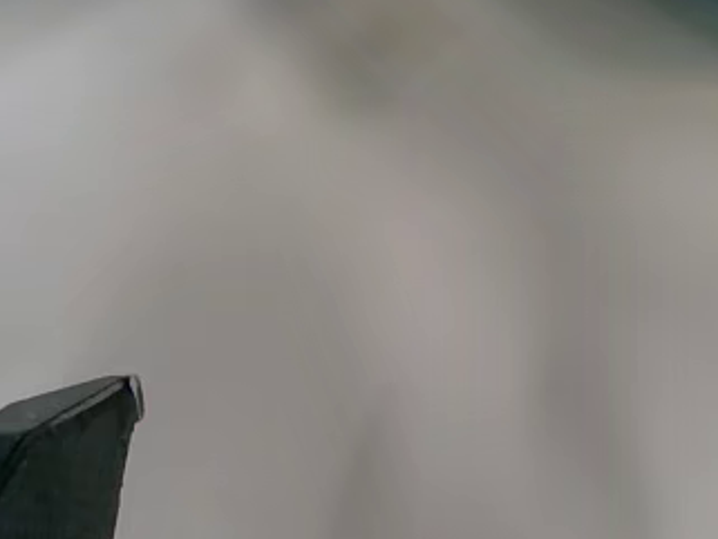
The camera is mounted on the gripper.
How far from the camera would you say the surface at (379, 443) is? Measure in meters.
=> 0.168m.
What is the distance between the camera and the surface at (397, 374)? Measure in meters.
=> 0.184m.
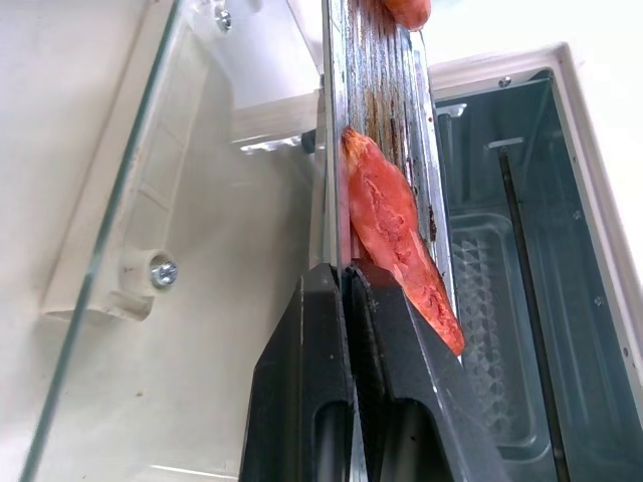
How far from the camera would you say the surface at (437, 196) is? Measure in meters.
=> 0.202m.
What is the distance between the camera and the surface at (131, 345)? Measure in meters.
=> 0.155m.
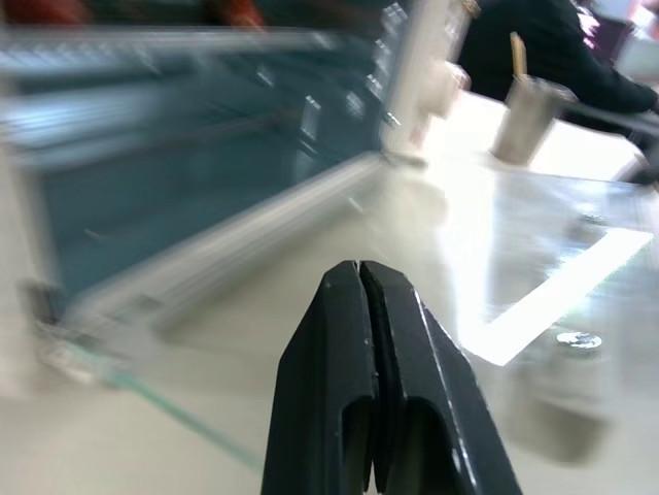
How far from the camera would you say the surface at (582, 349) is? Measure in meters.
=> 0.211m.
What is the distance between the camera and the surface at (562, 427)? Measure in meters.
=> 0.179m.
